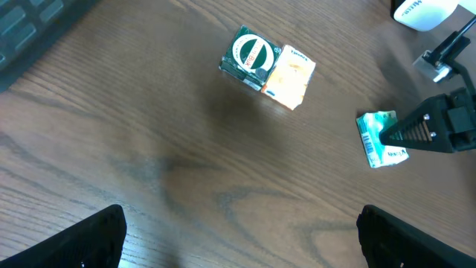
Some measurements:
The green packet at pixel <250, 58> lies at roughly 12 in from the camera.
